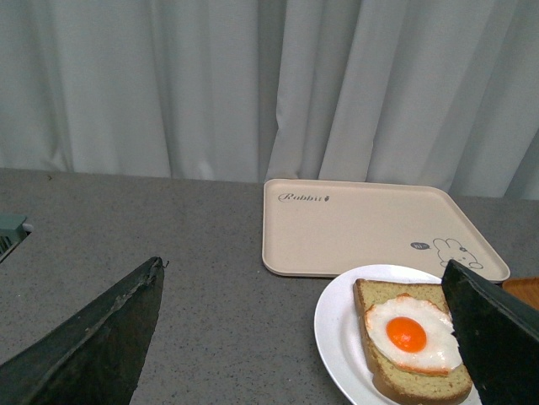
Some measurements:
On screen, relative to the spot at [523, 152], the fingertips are lower.
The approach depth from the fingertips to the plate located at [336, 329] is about 7 inches.
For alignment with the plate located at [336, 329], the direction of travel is right.
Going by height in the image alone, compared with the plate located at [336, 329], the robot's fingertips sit higher.
